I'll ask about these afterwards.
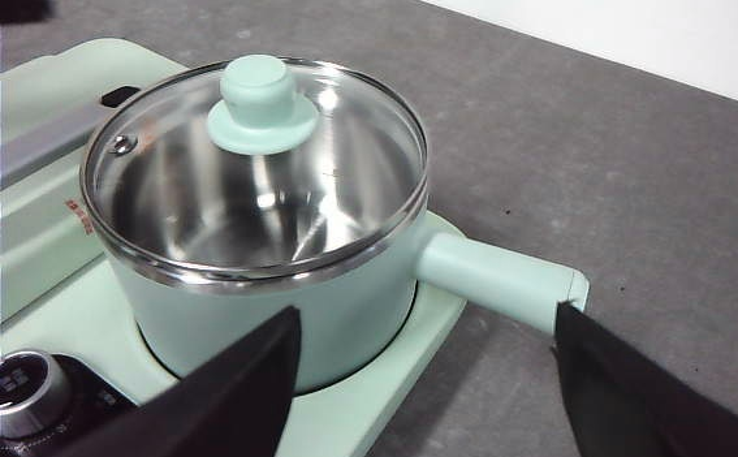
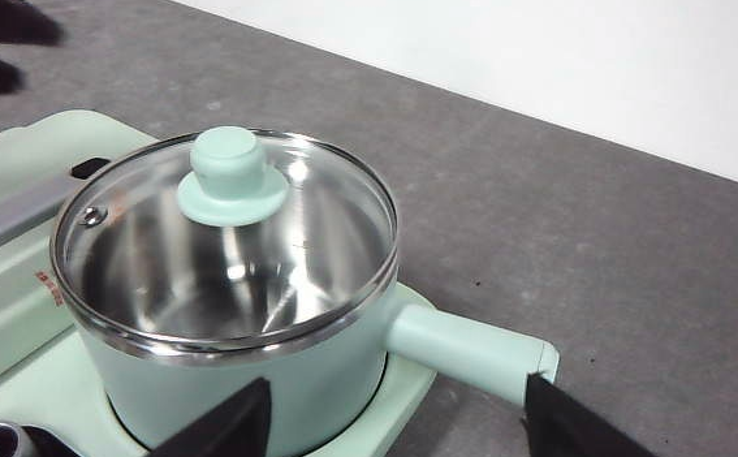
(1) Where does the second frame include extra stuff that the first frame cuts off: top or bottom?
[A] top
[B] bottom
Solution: A
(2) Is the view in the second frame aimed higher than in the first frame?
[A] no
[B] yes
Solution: B
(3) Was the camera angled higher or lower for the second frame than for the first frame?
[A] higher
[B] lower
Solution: A
